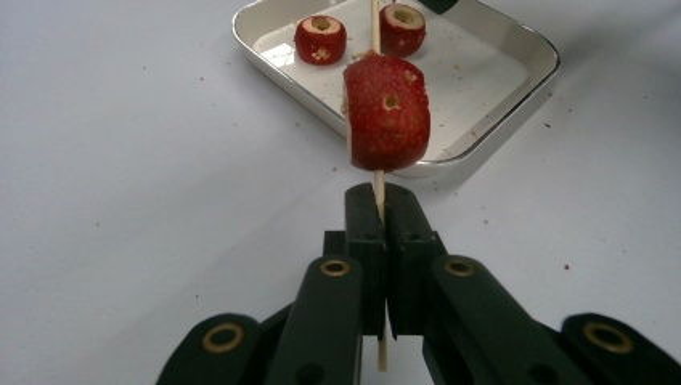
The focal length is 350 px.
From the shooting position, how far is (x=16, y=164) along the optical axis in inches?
5.80

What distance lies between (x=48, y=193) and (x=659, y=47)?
0.388m

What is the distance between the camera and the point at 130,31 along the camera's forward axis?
20.6cm

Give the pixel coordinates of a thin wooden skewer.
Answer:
[375, 31]

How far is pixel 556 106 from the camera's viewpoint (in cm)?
20.6

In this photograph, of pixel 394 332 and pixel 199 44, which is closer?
pixel 394 332

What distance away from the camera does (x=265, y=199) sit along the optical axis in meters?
0.149

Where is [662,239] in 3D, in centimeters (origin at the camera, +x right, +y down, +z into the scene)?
(14.7, 2.2, 15.8)

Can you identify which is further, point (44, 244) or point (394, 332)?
point (44, 244)

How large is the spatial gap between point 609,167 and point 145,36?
269 millimetres

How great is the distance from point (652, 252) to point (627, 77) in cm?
14.0

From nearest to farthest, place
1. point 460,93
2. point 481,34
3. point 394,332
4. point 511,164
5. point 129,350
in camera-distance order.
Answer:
point 394,332 < point 129,350 < point 511,164 < point 460,93 < point 481,34

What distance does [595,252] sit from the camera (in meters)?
0.150

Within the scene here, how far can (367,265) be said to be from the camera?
0.252ft

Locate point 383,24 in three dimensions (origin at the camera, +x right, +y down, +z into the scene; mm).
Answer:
(24, -96, 198)

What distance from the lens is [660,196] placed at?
0.173 meters

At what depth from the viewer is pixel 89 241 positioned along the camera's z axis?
0.431 feet

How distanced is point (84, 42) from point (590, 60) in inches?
12.62
